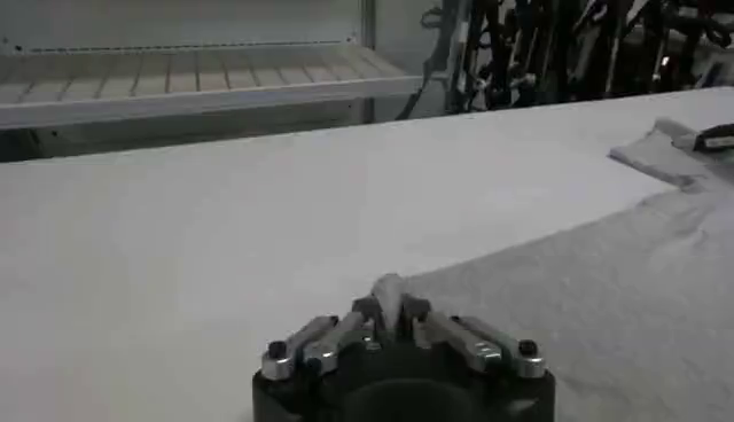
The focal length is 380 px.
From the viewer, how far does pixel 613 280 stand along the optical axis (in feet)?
0.834

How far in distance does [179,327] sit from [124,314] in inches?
1.43

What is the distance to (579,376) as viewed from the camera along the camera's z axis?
7.72 inches

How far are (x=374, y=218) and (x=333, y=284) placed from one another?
0.078 metres

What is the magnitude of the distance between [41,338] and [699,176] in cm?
54.8

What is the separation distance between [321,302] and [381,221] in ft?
0.303

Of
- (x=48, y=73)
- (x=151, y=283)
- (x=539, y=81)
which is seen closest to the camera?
(x=151, y=283)

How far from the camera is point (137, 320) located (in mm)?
219

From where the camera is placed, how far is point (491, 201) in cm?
33.1

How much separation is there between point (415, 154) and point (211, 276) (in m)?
0.240

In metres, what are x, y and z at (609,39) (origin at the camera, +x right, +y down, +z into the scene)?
(0.781, -0.552, 1.198)

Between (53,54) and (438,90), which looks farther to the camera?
(438,90)

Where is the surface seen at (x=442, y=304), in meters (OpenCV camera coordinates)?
(0.047, 0.057, 0.233)

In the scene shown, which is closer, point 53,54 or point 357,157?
point 357,157

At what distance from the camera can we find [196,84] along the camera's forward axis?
765mm

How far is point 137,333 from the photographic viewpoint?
212 millimetres

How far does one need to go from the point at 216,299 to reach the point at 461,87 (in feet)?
3.166

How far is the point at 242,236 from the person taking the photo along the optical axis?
281 mm

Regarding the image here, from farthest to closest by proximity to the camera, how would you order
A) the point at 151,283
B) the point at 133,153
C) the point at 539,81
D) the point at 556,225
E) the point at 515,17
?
the point at 539,81 > the point at 515,17 > the point at 133,153 > the point at 556,225 > the point at 151,283

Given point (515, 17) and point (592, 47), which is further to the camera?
point (592, 47)

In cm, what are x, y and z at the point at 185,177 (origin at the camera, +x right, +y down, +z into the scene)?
(-16.6, -3.2, 34.6)

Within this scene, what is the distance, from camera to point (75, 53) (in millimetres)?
882

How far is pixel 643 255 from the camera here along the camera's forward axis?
27.6 cm
